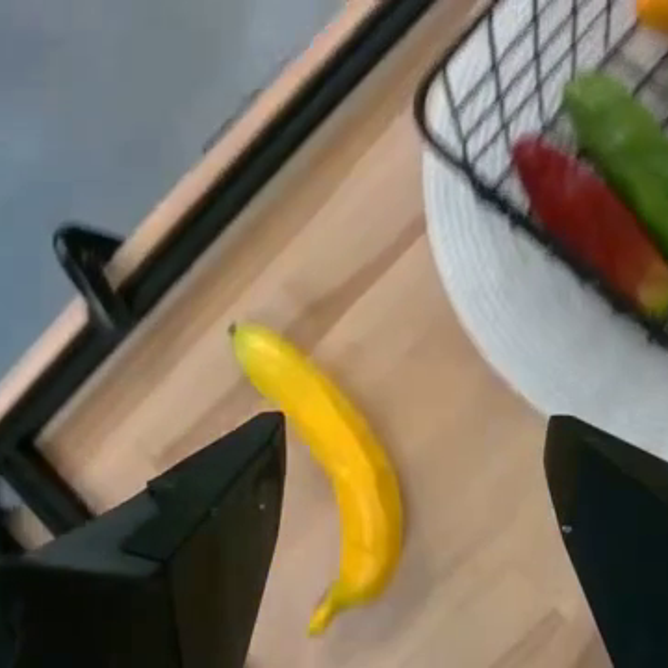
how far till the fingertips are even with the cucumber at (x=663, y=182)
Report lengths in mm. 231 mm
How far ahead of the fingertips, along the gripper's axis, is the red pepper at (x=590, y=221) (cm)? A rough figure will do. 23 cm
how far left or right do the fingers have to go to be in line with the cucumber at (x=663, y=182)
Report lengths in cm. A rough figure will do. right: 14 cm
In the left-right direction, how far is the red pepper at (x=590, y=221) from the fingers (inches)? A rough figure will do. right: 4 in
